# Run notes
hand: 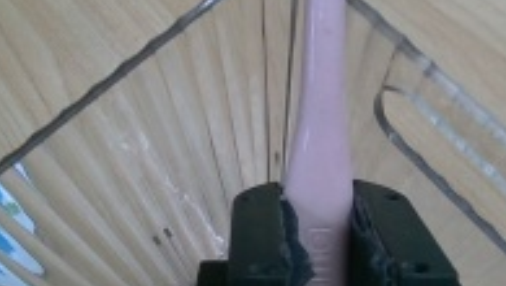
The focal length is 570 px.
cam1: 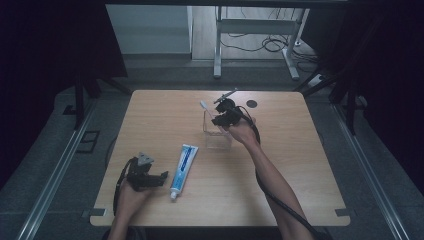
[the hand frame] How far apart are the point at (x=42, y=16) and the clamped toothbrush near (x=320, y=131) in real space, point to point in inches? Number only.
7.5

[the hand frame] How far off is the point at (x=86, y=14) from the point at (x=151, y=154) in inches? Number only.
3.4

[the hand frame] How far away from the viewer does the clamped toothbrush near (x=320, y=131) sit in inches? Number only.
3.5

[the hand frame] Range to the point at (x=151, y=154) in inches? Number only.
7.5

